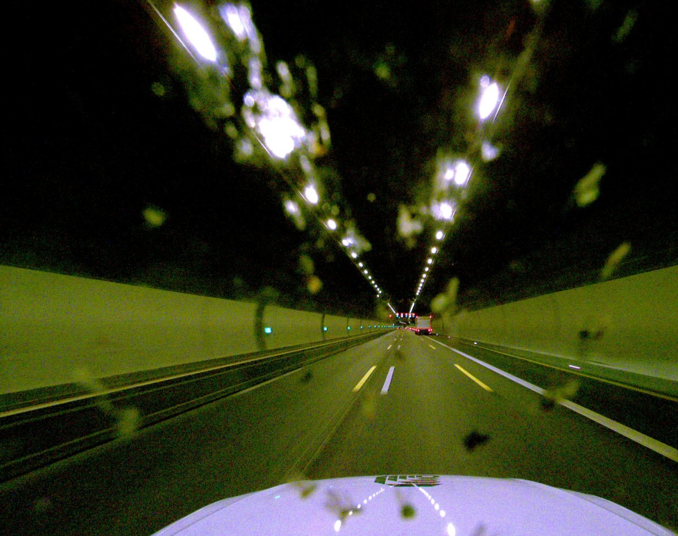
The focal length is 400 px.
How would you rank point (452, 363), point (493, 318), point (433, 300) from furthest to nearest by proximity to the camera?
point (433, 300) > point (493, 318) > point (452, 363)

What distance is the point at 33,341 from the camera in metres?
11.4

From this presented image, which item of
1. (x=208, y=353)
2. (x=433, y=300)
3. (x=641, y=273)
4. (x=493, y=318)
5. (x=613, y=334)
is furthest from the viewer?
(x=433, y=300)

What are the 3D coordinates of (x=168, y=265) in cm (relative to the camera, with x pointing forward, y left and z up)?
(1654, 631, -1)

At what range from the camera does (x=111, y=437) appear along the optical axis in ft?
19.4

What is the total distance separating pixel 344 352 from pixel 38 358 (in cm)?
1540

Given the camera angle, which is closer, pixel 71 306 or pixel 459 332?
pixel 71 306

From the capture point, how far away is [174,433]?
19.7 ft

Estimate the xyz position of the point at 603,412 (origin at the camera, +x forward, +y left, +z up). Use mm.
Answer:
(5899, -4491, -2379)

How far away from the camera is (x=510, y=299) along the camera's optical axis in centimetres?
2464

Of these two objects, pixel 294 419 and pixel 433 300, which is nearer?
pixel 294 419

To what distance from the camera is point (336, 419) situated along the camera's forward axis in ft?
20.8

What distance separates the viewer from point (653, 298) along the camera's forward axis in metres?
10.2

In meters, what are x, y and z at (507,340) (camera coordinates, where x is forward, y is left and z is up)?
(25.84, -11.75, -4.85)

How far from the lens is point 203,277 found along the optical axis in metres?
19.3

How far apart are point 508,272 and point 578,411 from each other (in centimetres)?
1713

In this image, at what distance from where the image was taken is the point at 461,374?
11.7 meters

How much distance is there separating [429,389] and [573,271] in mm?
9496

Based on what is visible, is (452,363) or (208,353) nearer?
(452,363)

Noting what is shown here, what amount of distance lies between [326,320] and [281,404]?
4071 centimetres

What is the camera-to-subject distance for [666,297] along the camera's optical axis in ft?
31.5

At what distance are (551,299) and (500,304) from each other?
9862mm

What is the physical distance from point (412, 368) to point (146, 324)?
9.97 m
